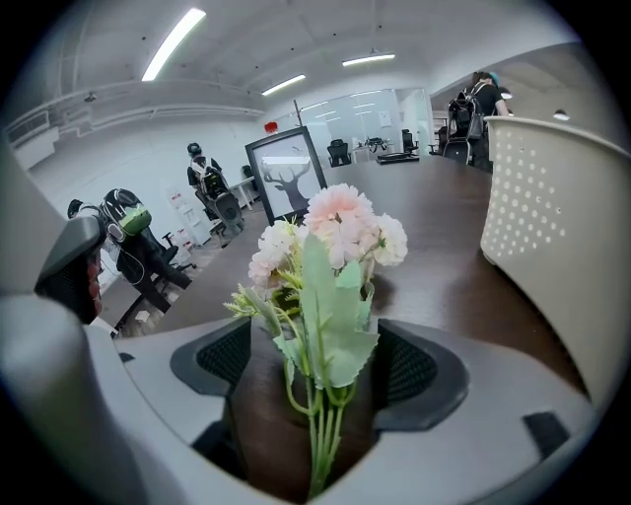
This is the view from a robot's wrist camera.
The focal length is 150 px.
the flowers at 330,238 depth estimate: 11.9 centimetres
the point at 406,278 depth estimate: 13.9 centimetres
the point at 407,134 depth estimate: 334.6 centimetres
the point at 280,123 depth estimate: 399.1 centimetres
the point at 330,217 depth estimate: 12.4 centimetres
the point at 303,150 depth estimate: 30.9 centimetres
